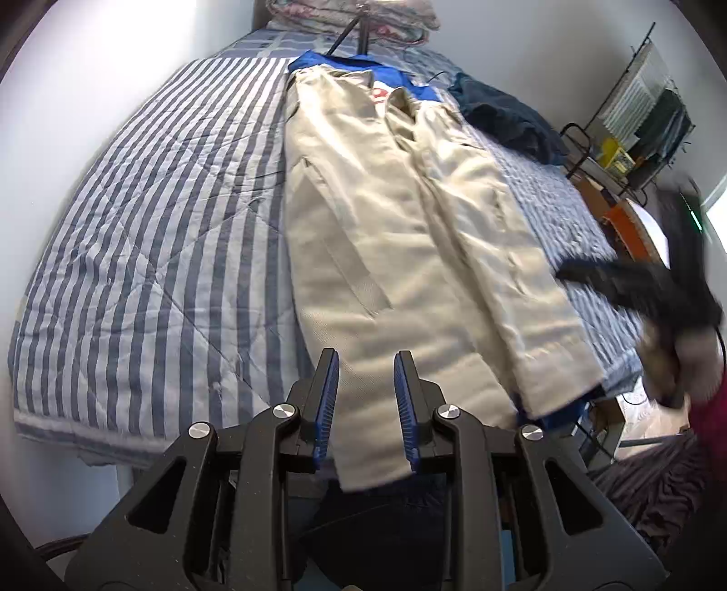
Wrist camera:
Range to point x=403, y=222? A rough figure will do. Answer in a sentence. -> I'd estimate 26 cm.
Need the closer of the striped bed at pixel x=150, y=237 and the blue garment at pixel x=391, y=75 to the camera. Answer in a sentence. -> That would be the striped bed.
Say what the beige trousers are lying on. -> The striped bed
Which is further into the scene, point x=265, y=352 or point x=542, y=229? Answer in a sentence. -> I'd go with point x=542, y=229.
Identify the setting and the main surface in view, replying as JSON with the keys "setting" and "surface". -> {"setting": "bedroom", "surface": "bed with a striped cover"}
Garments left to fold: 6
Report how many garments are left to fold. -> 6 garments
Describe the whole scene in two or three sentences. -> A pair of beige trousers is laid out lengthwise on a bed with a blue and white striped cover, with a dark blue bundle of fabric beside it. Folded bedding is stacked at the far end, and a rack with hanging items stands on the right. Black gripper fingers are at the bottom of the view, and another dark gripper-like device is held up at the right edge.
